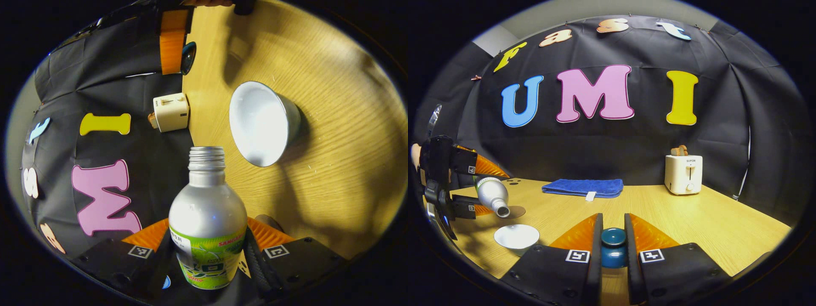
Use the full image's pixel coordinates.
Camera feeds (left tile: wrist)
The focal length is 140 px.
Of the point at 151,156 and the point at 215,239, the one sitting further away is the point at 151,156.
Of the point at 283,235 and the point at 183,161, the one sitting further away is the point at 183,161.
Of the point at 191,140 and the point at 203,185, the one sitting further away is the point at 191,140.
